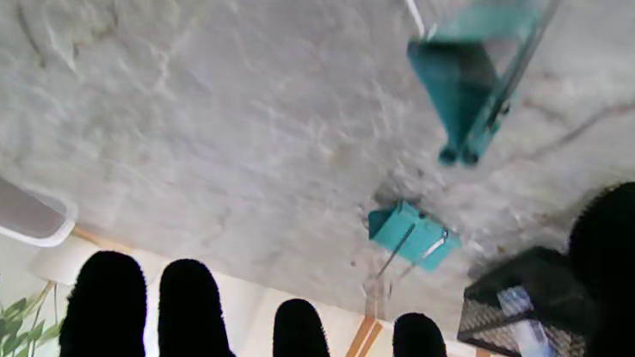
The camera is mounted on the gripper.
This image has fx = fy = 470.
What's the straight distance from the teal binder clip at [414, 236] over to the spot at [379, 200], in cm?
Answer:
2.8 centimeters.
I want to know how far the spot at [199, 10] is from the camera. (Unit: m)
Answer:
0.167 meters.
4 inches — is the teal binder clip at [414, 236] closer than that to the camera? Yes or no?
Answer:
No.
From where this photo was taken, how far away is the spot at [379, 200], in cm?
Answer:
25.6 centimeters.
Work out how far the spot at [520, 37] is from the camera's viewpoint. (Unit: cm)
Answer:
13.2 centimeters.
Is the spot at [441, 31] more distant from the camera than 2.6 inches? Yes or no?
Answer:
Yes.
